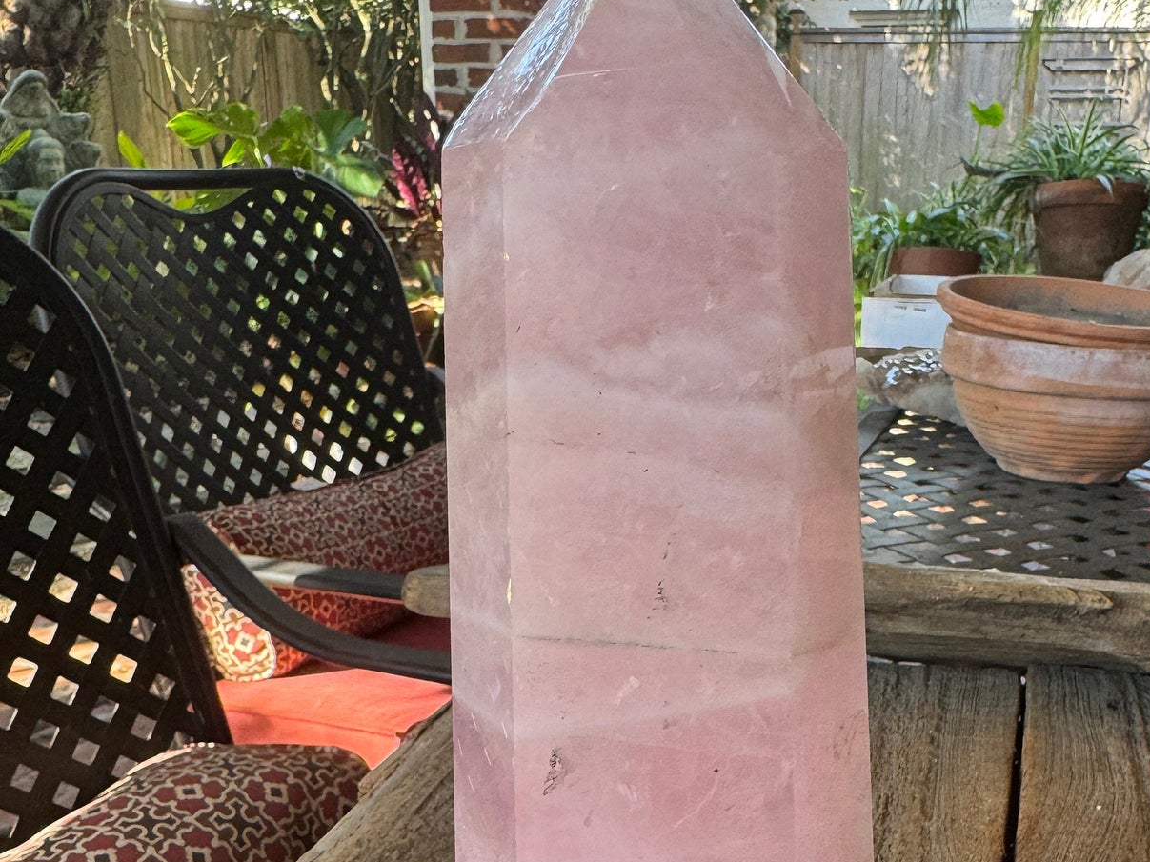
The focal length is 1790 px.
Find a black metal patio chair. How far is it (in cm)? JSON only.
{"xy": [247, 327], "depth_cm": 221.3}
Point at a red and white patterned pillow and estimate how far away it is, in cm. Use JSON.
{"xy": [327, 540], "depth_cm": 202.0}
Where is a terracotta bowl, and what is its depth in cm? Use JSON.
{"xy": [1075, 372], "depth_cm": 192.0}
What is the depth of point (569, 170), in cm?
87.3
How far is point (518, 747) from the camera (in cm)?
90.1
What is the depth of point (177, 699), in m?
1.55
